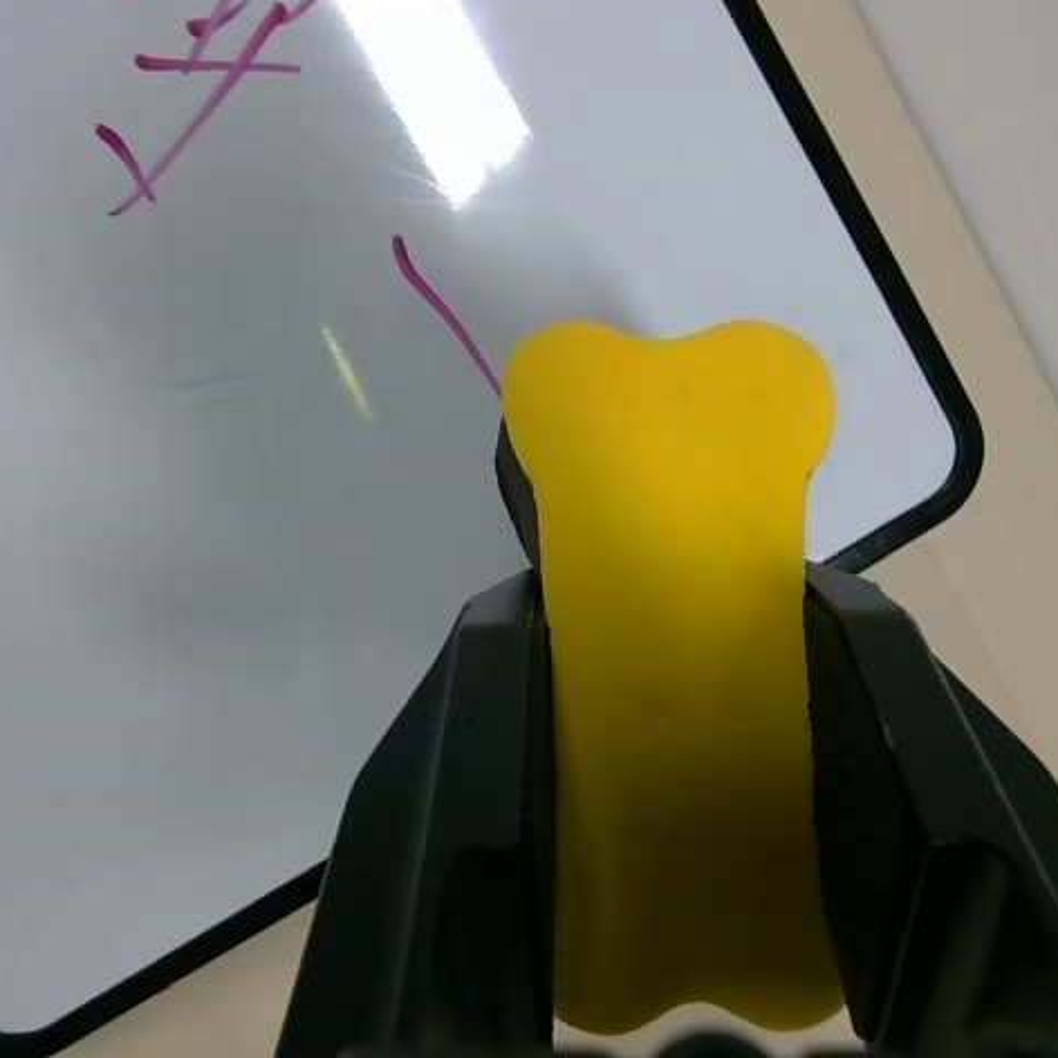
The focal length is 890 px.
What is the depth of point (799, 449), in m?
0.085
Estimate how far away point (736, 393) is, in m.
0.085
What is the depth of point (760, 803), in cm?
7.8
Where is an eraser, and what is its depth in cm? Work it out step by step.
Location: (678, 655)
Opposite edges: (669, 340), (677, 1006)
Size in pixels = sqrt((677 - 669)**2 + (1006 - 340)**2) = 666 px
Real size ~ 6.1 cm
Distance = focal length * real size / size in pixels = 890 * 6.1 / 666 = 8.2 cm
